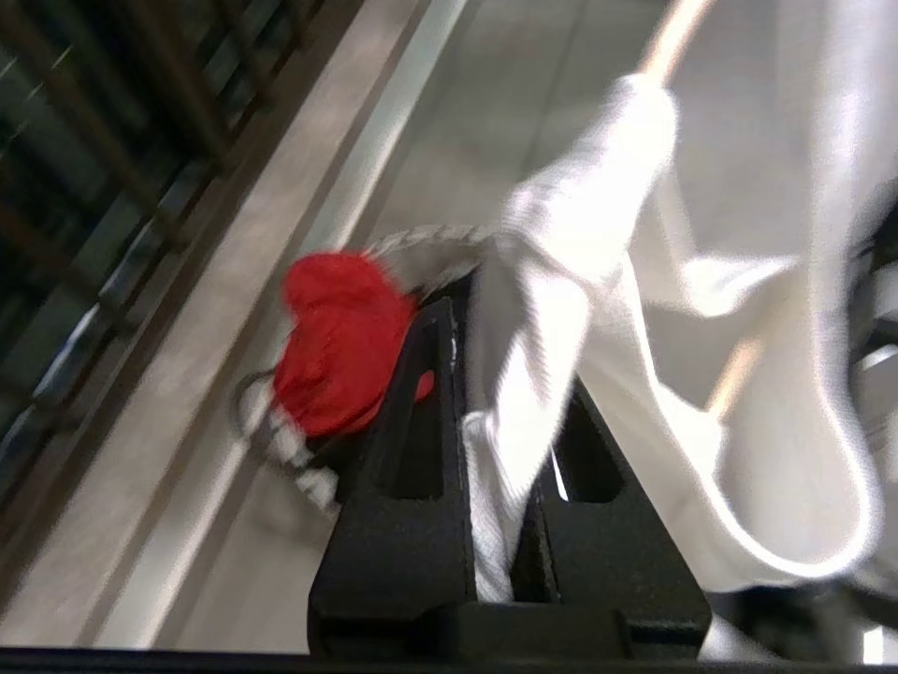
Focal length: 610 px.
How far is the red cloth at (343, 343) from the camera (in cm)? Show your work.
Real size ≈ 20.2 cm
Edge pixels: (333, 433), (354, 254)
Apparent size = √((354 − 333)² + (433 − 254)²) = 180 px
Depth = focal length × real size ÷ apparent size = 610 × 20.2 ÷ 180 = 68.5 cm
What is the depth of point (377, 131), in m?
1.041
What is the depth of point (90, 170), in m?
0.669
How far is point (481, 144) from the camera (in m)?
1.256
